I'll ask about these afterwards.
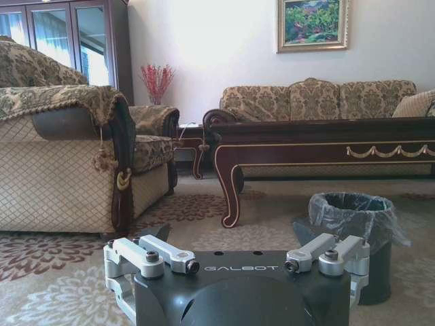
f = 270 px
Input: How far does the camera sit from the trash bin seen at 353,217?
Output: 0.69 m
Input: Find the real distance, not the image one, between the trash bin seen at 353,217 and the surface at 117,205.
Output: 0.91 m
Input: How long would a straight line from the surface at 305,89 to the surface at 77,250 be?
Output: 2.65 m
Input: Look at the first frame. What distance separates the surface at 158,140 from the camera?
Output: 1.52 m
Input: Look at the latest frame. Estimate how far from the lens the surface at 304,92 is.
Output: 2.90 m
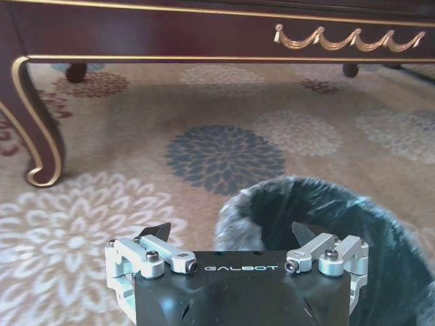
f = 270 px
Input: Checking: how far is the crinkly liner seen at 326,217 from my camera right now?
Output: 0.37 m
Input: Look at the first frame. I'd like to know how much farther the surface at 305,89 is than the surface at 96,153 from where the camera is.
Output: 1.82 m
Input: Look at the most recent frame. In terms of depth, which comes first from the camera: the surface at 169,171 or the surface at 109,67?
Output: The surface at 169,171
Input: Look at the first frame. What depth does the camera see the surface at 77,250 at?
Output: 1.10 m
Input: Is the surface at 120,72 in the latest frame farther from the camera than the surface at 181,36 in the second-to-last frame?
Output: Nope
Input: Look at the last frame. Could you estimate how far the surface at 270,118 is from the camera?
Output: 1.08 m
